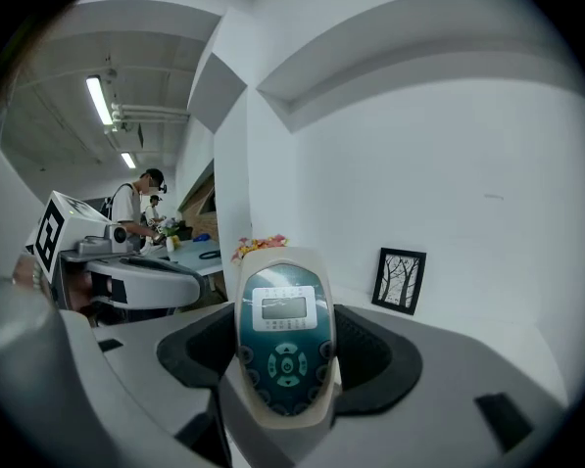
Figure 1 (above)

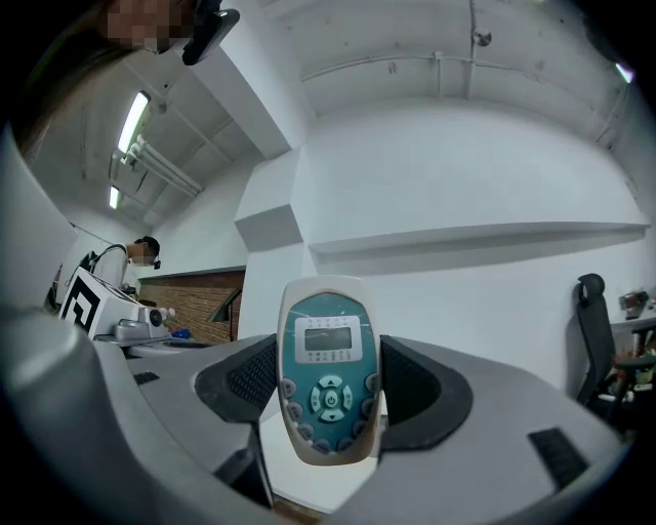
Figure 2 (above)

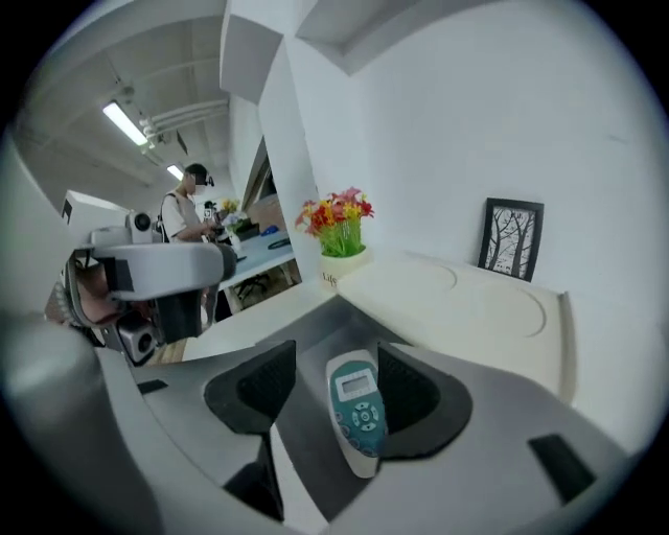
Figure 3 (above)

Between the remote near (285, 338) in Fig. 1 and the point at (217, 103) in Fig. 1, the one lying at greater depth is the point at (217, 103) in Fig. 1.
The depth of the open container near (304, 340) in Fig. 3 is 200 millimeters.
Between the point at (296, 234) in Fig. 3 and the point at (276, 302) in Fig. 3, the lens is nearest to the point at (276, 302) in Fig. 3.
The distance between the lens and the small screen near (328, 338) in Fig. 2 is 77 millimeters.
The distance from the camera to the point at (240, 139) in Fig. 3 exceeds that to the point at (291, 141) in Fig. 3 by 846 millimeters.
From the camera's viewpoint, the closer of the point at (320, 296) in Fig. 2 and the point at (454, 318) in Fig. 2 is the point at (320, 296) in Fig. 2.
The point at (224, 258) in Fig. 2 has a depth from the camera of 1078 millimeters.
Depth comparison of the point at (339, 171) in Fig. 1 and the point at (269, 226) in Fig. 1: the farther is the point at (269, 226) in Fig. 1.
